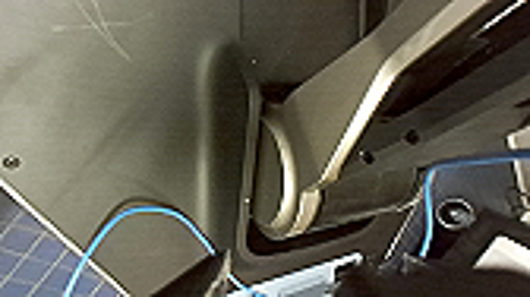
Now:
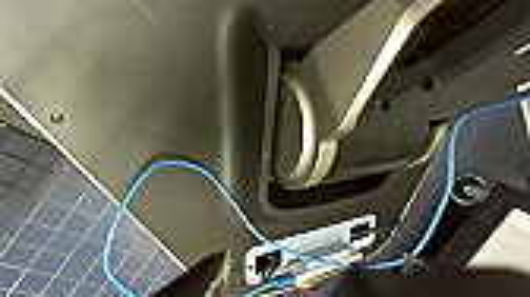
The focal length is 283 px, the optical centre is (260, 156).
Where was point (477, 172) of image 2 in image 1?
[465, 197]
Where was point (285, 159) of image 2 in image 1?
[265, 205]
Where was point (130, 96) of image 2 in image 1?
[97, 137]
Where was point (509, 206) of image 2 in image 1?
[493, 234]
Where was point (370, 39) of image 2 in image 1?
[356, 92]
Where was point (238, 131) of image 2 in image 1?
[216, 172]
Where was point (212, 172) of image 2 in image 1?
[188, 216]
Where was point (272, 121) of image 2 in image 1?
[252, 166]
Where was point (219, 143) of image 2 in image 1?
[195, 185]
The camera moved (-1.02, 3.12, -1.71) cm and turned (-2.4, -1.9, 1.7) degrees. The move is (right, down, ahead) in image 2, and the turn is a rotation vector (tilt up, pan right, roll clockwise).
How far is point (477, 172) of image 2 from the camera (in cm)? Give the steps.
In image 1: (465, 197)
Lens distortion: small
Corrected for the turn = (465, 197) rotated by (2.4, 1.9, -1.7) degrees = (480, 179)
Shift in y = 179 − 172 = 7 px, too small to triangulate
Depth ≈ 124.6 cm
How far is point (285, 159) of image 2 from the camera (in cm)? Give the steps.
In image 1: (265, 205)
Lens distortion: small
Corrected for the turn = (265, 205) rotated by (2.4, 1.9, -1.7) degrees = (276, 193)
Shift in y = 193 − 159 = 34 px
Pixels from centre = 193 − 156 = 37 px
Depth = (focal length × move down − pixels from centre × move ahead) / shift = (283 × 3.12 − 37 × (-1.71)) / 34 = (882.96 − (-63.27)) / 34 = 946.23 / 34 = 27.8 cm
